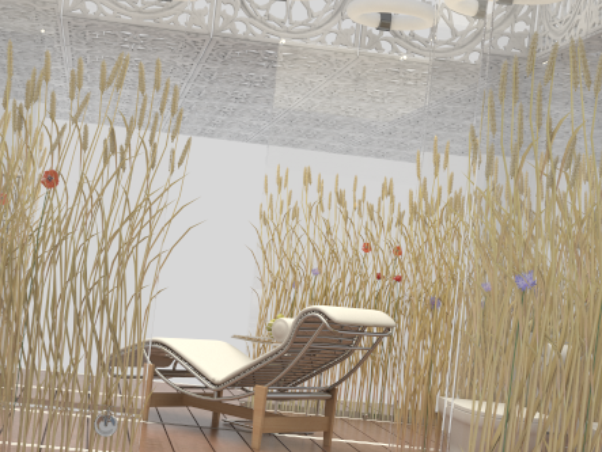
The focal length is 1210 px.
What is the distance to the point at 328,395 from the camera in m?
6.91

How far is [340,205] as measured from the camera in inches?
336

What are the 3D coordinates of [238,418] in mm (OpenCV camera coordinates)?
(-403, 1240, 7731)

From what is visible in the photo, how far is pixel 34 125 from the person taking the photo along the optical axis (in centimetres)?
450

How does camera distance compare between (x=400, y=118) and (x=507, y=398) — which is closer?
(x=507, y=398)

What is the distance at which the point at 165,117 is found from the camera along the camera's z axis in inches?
181

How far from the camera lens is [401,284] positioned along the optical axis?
28.2 ft

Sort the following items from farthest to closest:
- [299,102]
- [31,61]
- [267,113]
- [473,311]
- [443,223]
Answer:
1. [267,113]
2. [299,102]
3. [443,223]
4. [31,61]
5. [473,311]

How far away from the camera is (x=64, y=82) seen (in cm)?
452

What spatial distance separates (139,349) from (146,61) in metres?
1.10

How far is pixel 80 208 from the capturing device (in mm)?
4521

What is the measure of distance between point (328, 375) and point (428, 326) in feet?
8.37

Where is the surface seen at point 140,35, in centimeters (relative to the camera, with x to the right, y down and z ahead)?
(-61, -73, 458)

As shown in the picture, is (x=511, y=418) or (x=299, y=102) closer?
(x=511, y=418)

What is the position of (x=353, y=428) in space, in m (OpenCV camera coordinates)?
(0.35, 1.33, 7.95)

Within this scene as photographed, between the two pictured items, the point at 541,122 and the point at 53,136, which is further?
the point at 53,136

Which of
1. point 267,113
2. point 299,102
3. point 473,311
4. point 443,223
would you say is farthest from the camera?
point 267,113

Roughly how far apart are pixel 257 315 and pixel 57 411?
3.96 meters

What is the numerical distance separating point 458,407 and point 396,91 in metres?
5.36

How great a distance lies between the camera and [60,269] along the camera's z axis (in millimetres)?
4504

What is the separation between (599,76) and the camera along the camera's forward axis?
356 centimetres

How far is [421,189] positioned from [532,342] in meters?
2.59

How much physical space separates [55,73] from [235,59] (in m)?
6.11
